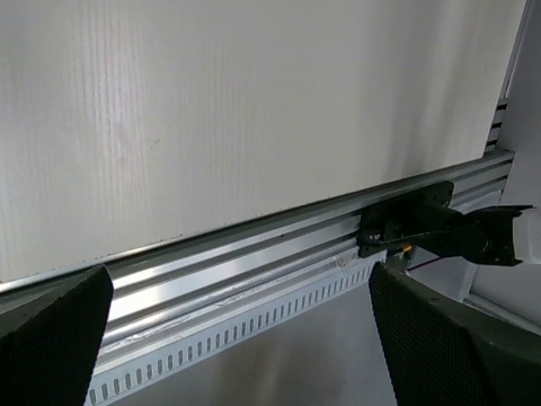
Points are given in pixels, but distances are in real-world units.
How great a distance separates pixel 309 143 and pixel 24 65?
0.267 m

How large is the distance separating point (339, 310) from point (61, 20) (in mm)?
476

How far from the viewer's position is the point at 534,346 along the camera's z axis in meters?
0.078

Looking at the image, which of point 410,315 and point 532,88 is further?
point 532,88

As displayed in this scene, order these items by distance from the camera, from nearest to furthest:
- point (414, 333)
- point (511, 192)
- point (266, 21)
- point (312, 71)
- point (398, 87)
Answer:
point (414, 333) < point (266, 21) < point (312, 71) < point (398, 87) < point (511, 192)

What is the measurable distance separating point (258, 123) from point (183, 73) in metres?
0.089

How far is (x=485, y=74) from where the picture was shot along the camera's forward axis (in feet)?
2.091

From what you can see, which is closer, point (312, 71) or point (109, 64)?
point (109, 64)

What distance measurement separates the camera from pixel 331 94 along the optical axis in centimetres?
44.3

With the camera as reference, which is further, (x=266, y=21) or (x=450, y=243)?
(x=450, y=243)

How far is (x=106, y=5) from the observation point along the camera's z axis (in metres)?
0.276

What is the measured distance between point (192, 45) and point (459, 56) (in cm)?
39.3

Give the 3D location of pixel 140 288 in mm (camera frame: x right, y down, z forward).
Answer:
(-112, 73, 369)

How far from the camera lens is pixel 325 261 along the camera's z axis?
53.1cm

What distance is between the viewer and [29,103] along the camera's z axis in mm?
265

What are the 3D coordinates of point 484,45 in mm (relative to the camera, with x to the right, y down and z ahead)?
(283, -208, 605)

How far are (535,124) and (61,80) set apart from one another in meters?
0.753

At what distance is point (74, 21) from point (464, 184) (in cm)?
62.5

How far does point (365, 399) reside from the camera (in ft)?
2.496

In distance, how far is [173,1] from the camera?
0.304 metres

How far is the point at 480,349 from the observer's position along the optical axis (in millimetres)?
79

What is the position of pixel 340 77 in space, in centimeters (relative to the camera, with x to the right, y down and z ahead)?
(6.9, -12.4, 44.4)

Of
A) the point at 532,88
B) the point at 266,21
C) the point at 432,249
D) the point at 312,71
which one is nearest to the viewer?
the point at 266,21
